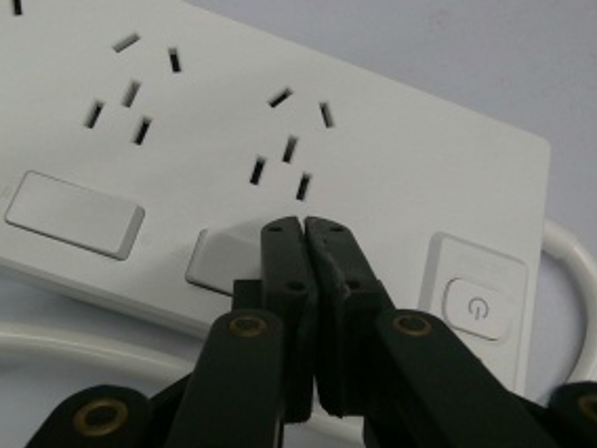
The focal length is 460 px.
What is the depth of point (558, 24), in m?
0.18
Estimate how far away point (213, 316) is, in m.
0.11
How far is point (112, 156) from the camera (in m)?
0.11
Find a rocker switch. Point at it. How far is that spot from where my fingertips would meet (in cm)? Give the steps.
Where the fingertips would meet: at (312, 278), depth ≈ 11.2 cm
Rocker switch: at (225, 257), depth ≈ 11.1 cm
Forward = object depth − fingertip depth = 11.1 − 11.2 = -0.1 cm
Right of the fingertips ≈ -2.1 cm
Down from the fingertips ≈ -0.5 cm
Straight-line distance = √(forward² + right² + down²) = √((-0.1)² + (-2.1)² + (-0.5)²) = 2.2 cm
